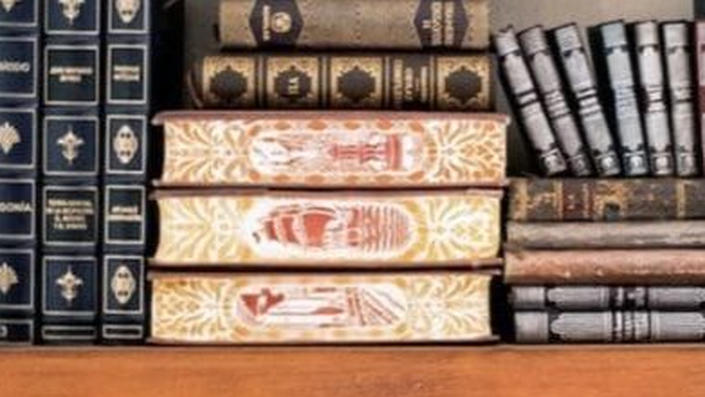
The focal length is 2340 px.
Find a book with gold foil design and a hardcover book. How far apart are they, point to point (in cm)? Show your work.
Book with gold foil design: pixel (330, 228), depth ≈ 119.8 cm
Hardcover book: pixel (334, 150), depth ≈ 120.0 cm
Gap across the image ≈ 4.0 cm
Depth gap = 120.0 - 119.8 = 0.2 cm
Distance = sqrt(gap across the image^2 + depth gap^2) = sqrt(4.0^2 + 0.2^2) = 4.0 cm
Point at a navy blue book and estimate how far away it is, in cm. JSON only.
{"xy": [8, 145], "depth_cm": 120.9}
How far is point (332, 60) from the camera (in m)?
1.216
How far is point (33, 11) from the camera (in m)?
1.209
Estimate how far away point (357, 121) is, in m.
1.201
